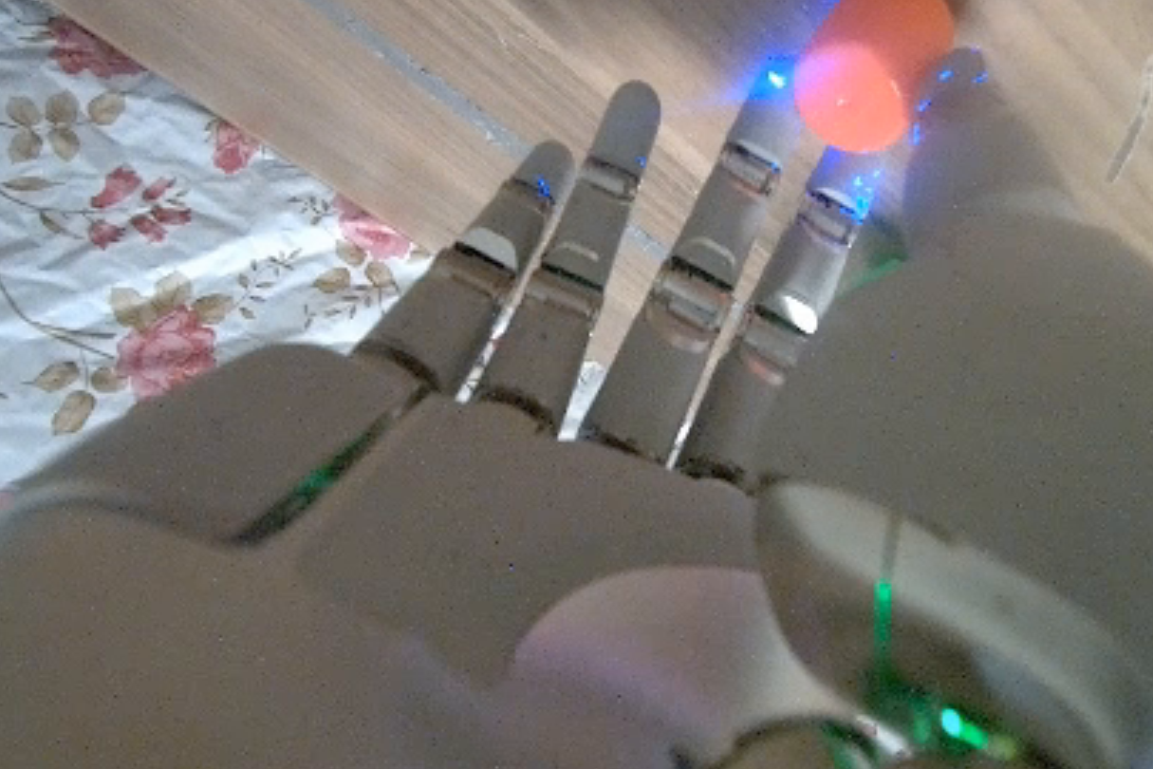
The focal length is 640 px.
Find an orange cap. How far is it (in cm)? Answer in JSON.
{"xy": [883, 38], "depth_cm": 11.8}
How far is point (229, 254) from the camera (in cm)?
44.5
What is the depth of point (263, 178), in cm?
45.7
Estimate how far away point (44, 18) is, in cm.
41.6
